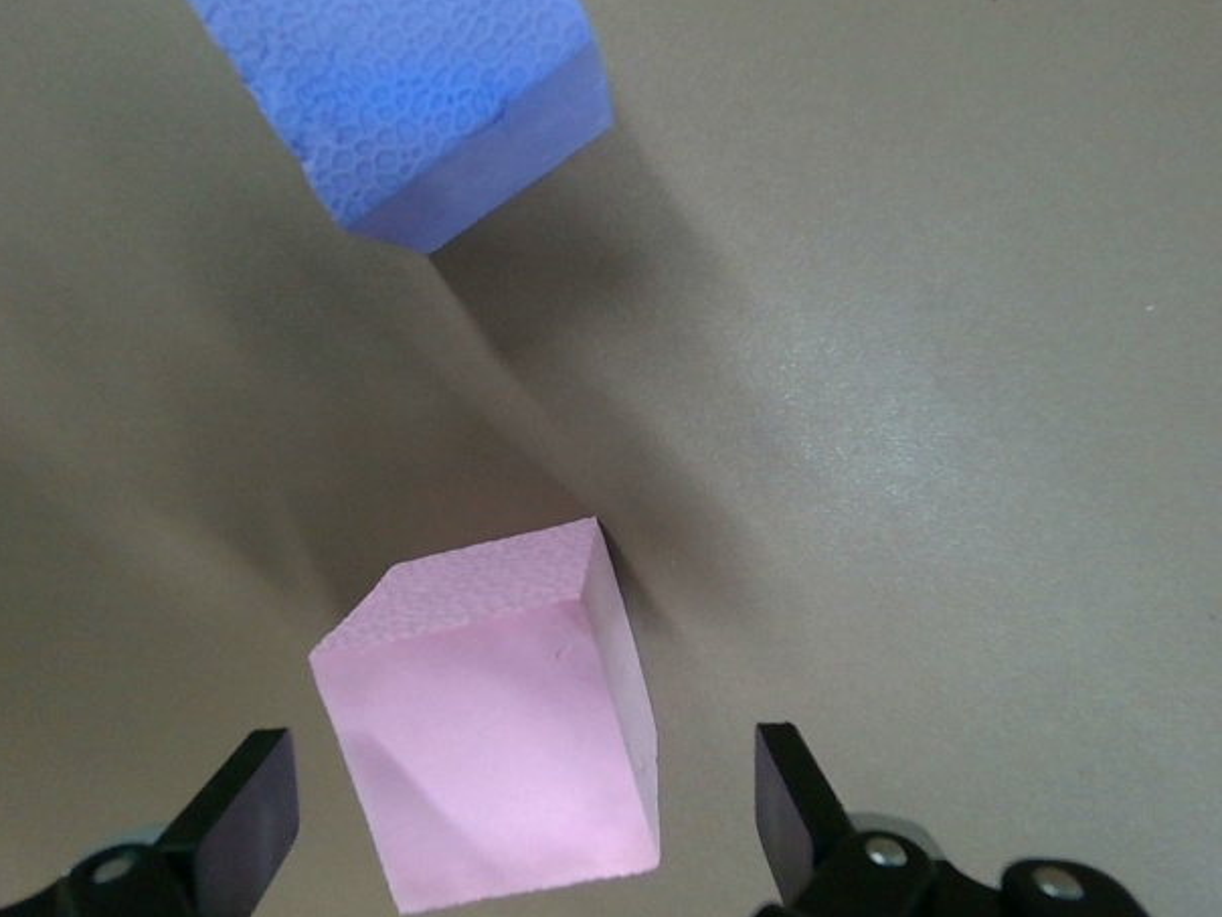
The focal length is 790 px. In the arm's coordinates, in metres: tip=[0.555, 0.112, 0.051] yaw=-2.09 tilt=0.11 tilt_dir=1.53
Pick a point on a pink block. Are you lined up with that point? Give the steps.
Pink block: pixel (498, 749)
Where the gripper would land: (528, 735)
Offset right in the picture ≈ -0.004 m
Offset up in the picture ≈ 0.002 m
Picture right, in the arm's axes = (cos(yaw), sin(yaw)) = (cos(-2.09), sin(-2.09)) = (-0.496, -0.868)
Picture up, in the arm's axes = (-sin(yaw), cos(yaw)) = (0.868, -0.496)
Move = offset right × picture right + offset up × picture up = -0.004 × (-0.496, -0.868) + 0.002 × (0.868, -0.496) = (0.004, 0.002) m
Target = tip + move = (0.555, 0.112) + (0.004, 0.002) = (0.559, 0.114) m
Distance to move = √(0.004² + 0.002²) = 0.004 m
Lined up (within 0.02 m)? 0.004 < 0.02, so yes
